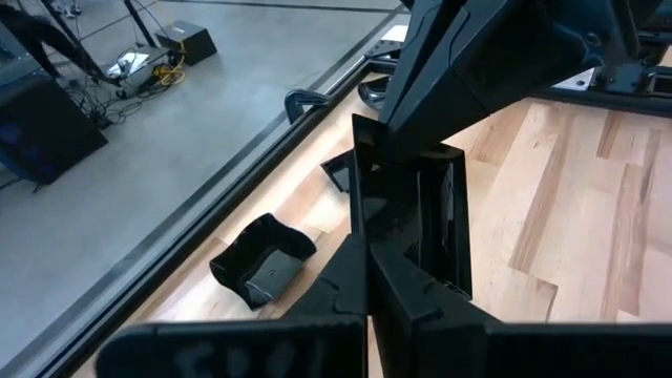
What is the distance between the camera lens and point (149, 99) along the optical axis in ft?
8.955

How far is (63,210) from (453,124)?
2473mm

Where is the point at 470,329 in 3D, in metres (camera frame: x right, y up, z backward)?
(0.016, -0.017, -0.042)

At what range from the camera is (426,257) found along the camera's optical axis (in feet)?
0.444

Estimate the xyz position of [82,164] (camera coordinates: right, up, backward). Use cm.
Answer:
(-172.9, 18.8, -226.7)

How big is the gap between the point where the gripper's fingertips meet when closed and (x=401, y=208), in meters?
0.029

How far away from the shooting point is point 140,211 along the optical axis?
6.030ft

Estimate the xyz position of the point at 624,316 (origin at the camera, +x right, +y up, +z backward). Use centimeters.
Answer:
(23.3, -10.1, -27.4)

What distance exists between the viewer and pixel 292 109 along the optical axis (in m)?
0.568

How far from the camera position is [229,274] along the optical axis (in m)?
0.355

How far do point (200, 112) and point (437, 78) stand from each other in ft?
8.569

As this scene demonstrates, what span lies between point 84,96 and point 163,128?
2.394ft

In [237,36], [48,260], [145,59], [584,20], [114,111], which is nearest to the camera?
[584,20]

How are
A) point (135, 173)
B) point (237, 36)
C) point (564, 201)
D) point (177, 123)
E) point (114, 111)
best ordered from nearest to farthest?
point (564, 201) → point (135, 173) → point (177, 123) → point (114, 111) → point (237, 36)

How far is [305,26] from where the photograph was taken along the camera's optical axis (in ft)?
10.329

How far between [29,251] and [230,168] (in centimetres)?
112.0

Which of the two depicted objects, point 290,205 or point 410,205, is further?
point 290,205

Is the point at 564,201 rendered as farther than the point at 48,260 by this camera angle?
No

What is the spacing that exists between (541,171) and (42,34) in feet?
11.202

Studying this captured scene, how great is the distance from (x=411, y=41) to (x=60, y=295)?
199.6cm

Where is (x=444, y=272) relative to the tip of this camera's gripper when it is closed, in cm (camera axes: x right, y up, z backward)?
(3.1, -1.2, -2.4)

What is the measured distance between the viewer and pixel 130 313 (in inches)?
14.37

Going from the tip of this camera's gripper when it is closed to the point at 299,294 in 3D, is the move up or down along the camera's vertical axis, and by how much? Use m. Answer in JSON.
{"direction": "down", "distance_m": 0.085}

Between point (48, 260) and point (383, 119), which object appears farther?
point (48, 260)

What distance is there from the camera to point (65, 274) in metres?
1.620

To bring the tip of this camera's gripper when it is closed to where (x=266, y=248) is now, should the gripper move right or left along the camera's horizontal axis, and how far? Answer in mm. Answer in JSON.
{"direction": "left", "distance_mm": 93}

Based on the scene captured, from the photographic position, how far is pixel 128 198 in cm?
192.7
